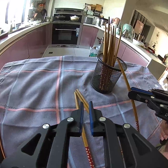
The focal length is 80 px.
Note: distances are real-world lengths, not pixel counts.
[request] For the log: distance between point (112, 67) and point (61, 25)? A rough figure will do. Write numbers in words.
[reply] two hundred twenty-five centimetres
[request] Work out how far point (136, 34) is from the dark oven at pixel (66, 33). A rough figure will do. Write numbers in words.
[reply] three hundred twenty-four centimetres
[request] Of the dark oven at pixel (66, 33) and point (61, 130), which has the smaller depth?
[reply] point (61, 130)
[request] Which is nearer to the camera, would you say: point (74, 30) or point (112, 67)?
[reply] point (112, 67)
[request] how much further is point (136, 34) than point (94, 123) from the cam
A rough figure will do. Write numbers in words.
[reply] two hundred fifty-three centimetres
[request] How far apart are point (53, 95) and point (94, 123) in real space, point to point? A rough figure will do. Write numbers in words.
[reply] fifteen centimetres
